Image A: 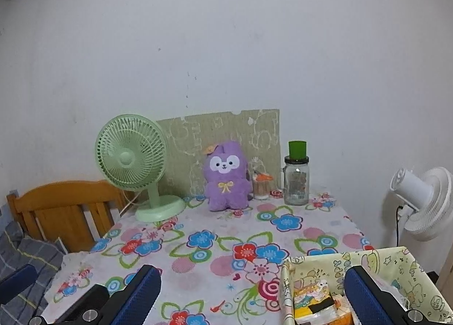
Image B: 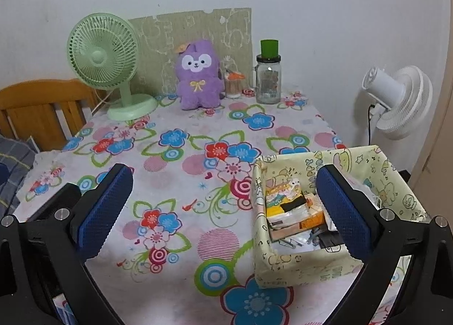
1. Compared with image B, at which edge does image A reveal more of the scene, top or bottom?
top
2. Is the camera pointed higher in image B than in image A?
no
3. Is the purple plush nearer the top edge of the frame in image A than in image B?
no
